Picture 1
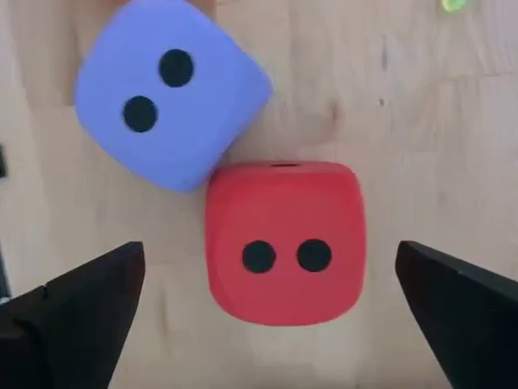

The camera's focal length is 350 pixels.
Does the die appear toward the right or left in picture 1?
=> left
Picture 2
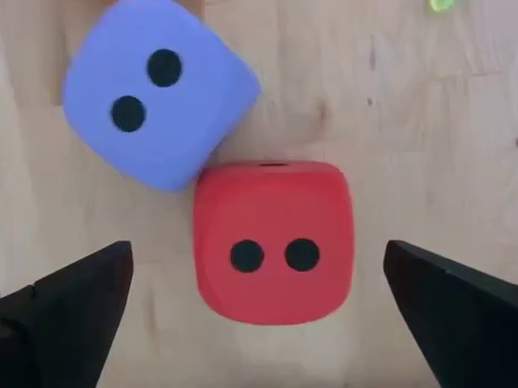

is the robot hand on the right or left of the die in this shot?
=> right
